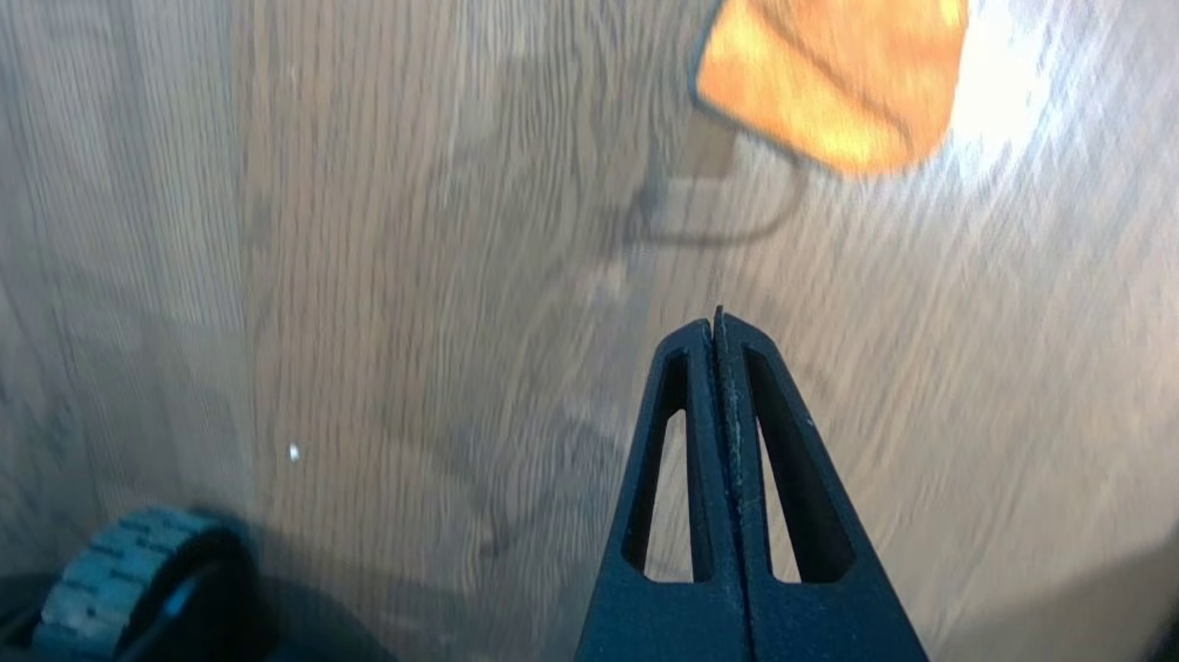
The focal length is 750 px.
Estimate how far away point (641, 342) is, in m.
0.46
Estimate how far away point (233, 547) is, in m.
0.55
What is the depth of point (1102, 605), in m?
0.50
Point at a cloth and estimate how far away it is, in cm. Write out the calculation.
Location: (838, 56)
Edges: (700, 62), (960, 62)
Size in the image = 960 - 700 = 260 px
Physical size ≈ 12.7 cm
Distance = focal length * physical size / size in the image = 750 * 12.7 / 260 = 36.6 cm
